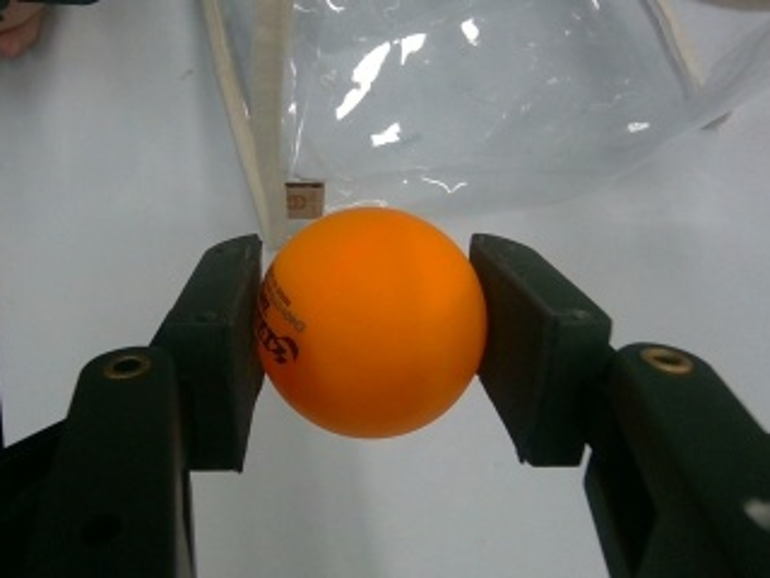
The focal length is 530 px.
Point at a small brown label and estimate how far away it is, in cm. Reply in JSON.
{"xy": [306, 193], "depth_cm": 23.5}
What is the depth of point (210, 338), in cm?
7.6
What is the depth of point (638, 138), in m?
0.276
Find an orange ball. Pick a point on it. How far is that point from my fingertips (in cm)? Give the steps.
Where the fingertips would meet: pixel (370, 319), depth ≈ 11.2 cm
Orange ball: pixel (369, 323), depth ≈ 8.6 cm
Ahead = object depth − fingertip depth = 8.6 − 11.2 = -2.6 cm
Right of the fingertips ≈ -0.2 cm
Down from the fingertips ≈ -0.1 cm
Total distance = √(ahead² + right² + down²) = √((-2.6)² + (-0.2)² + (-0.1)²) = 2.6 cm
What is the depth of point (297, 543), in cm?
25.3
